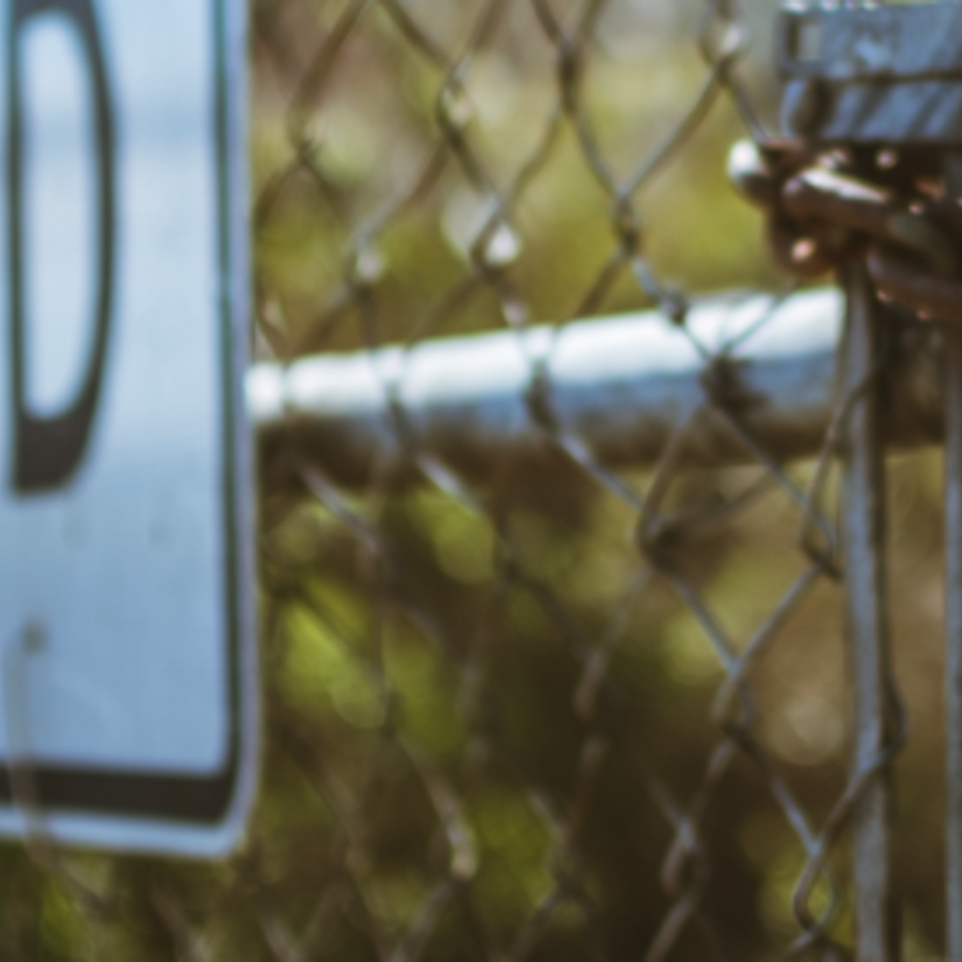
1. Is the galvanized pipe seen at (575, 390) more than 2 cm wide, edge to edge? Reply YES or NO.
YES.
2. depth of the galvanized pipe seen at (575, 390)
74.5 cm.
